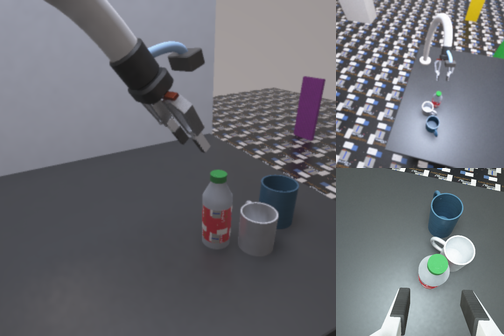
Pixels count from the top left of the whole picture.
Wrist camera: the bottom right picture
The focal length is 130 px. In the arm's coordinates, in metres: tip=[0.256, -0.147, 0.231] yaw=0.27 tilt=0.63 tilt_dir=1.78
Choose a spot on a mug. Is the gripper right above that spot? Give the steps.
Mug: pixel (455, 251)
Where the gripper would land if lowered vertically: (424, 296)
Offset right in the image ≈ 0.084 m
Offset up in the image ≈ 0.121 m
Image right, in the arm's axes = (cos(yaw), sin(yaw)) = (cos(0.27), sin(0.27)) = (0.964, 0.267)
Image up, in the arm's axes = (-sin(yaw), cos(yaw)) = (-0.267, 0.964)
Move = offset right * image right + offset up * image up = 0.084 * (0.964, 0.267) + 0.121 * (-0.267, 0.964) = (0.049, 0.139) m
New position = tip + move = (0.256, -0.147) + (0.049, 0.139) = (0.305, -0.008) m
Distance to move = sqrt(0.049^2 + 0.139^2) = 0.147 m
Lined up (within 0.02 m)? 0.147 >= 0.02, so no
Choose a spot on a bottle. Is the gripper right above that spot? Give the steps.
Bottle: pixel (435, 268)
Where the gripper would land if lowered vertically: (424, 296)
Offset right in the image ≈ 0.009 m
Offset up in the image ≈ 0.039 m
Image right, in the arm's axes = (cos(yaw), sin(yaw)) = (cos(0.27), sin(0.27)) = (0.964, 0.267)
Image up, in the arm's axes = (-sin(yaw), cos(yaw)) = (-0.267, 0.964)
Move = offset right * image right + offset up * image up = 0.009 * (0.964, 0.267) + 0.039 * (-0.267, 0.964) = (-0.002, 0.040) m
New position = tip + move = (0.256, -0.147) + (-0.002, 0.040) = (0.254, -0.107) m
Distance to move = sqrt((-0.002)^2 + 0.040^2) = 0.040 m
Lined up (within 0.02 m)? 0.040 >= 0.02, so no
